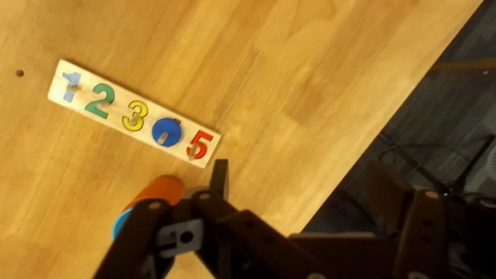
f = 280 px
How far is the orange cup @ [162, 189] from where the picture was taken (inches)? 14.0in.
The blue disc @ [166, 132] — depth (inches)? 14.4in.
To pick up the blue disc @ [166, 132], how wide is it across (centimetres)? 3.9cm.
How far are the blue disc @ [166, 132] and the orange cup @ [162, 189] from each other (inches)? 2.9in.
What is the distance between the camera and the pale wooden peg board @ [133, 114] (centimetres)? 36.7cm.
